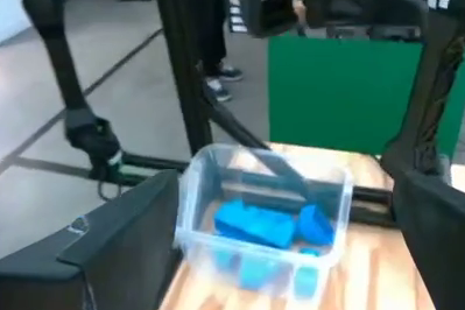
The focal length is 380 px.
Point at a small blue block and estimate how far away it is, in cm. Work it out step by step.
Position in the image: (314, 225)
Edges: (315, 205), (315, 244)
Apparent size = 244 − 205 = 39 px
Real size ≈ 6.1 cm
Distance from the camera = focal length × real size / apparent size = 380 × 6.1 / 39 = 59.4 cm
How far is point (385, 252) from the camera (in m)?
0.627
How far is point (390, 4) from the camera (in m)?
0.205
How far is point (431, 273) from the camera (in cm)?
8.9
